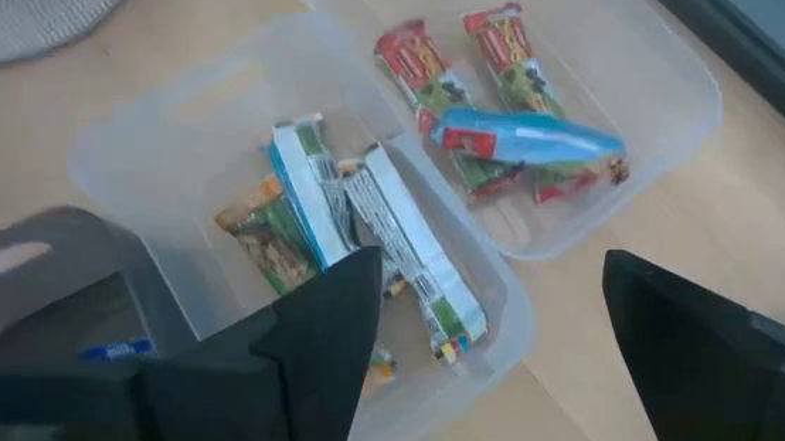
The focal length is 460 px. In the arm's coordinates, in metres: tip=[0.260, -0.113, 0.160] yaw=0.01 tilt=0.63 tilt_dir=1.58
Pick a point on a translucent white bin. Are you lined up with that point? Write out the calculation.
Translucent white bin: at (632, 81)
Spot straight below the gripper: (468, 305)
Error right in the picture ≈ 0.113 m
Error up in the picture ≈ 0.150 m
Picture right, in the arm's axes = (cos(yaw), sin(yaw)) = (cos(0.01), sin(0.01)) = (1.000, 0.010)
Picture up, in the arm's axes = (-sin(yaw), cos(yaw)) = (-0.010, 1.000)
Move = error right * picture right + error up * picture up = 0.113 * (1.000, 0.010) + 0.150 * (-0.010, 1.000) = (0.112, 0.151) m
Goal = tip + move = (0.260, -0.113) + (0.112, 0.151) = (0.372, 0.038) m
Distance to move = sqrt(0.112^2 + 0.151^2) = 0.188 m
Lined up (within 0.02 m)? 0.188 >= 0.02, so no
